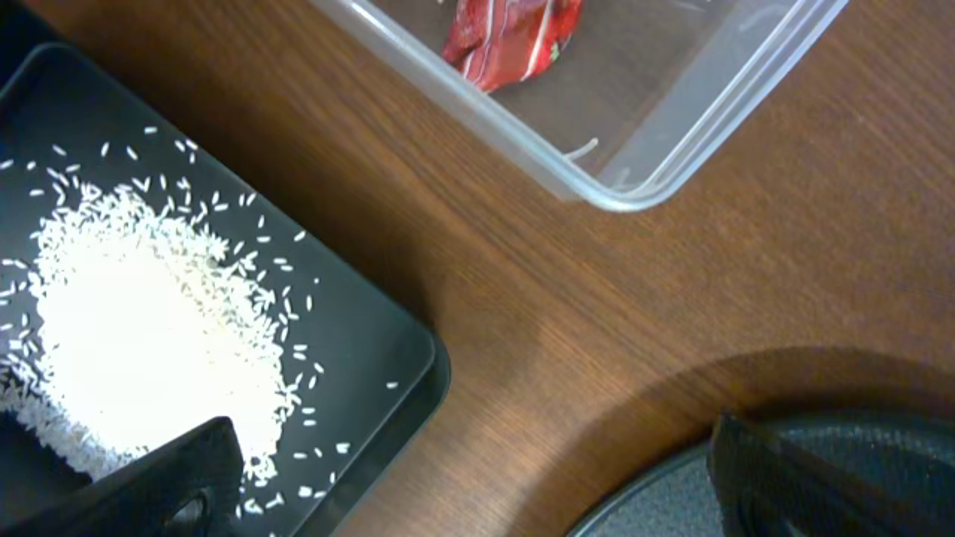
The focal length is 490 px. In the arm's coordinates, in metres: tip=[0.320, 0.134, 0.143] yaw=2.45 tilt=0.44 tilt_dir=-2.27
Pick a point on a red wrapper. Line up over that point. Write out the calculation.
Red wrapper: at (512, 35)
Spot straight below the gripper: (476, 330)
Gap right in the picture ≈ 0.015 m
Gap up in the picture ≈ 0.137 m
Picture right, in the arm's axes = (cos(yaw), sin(yaw)) = (cos(2.45), sin(2.45)) = (-0.770, 0.638)
Picture up, in the arm's axes = (-sin(yaw), cos(yaw)) = (-0.638, -0.770)
Move = gap right × picture right + gap up × picture up = 0.015 × (-0.770, 0.638) + 0.137 × (-0.638, -0.770) = (-0.099, -0.096) m
Target = tip + move = (0.320, 0.134) + (-0.099, -0.096) = (0.221, 0.038) m
Distance to move = √((-0.099)² + (-0.096)²) = 0.138 m
Lined up before moving (within 0.02 m)? 0.138 ≥ 0.02, so no
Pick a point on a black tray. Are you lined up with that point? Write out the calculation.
Black tray: at (67, 109)
Spot straight below the gripper: (476, 330)
Gap right in the picture ≈ -0.202 m
Gap up in the picture ≈ 0.108 m
Picture right, in the arm's axes = (cos(yaw), sin(yaw)) = (cos(2.45), sin(2.45)) = (-0.770, 0.638)
Picture up, in the arm's axes = (-sin(yaw), cos(yaw)) = (-0.638, -0.770)
Move = gap right × picture right + gap up × picture up = -0.202 × (-0.770, 0.638) + 0.108 × (-0.638, -0.770) = (0.087, -0.212) m
Target = tip + move = (0.320, 0.134) + (0.087, -0.212) = (0.407, -0.078) m
Distance to move = √(0.087² + (-0.212)²) = 0.229 m
Lined up (within 0.02 m)? 0.229 ≥ 0.02, so no
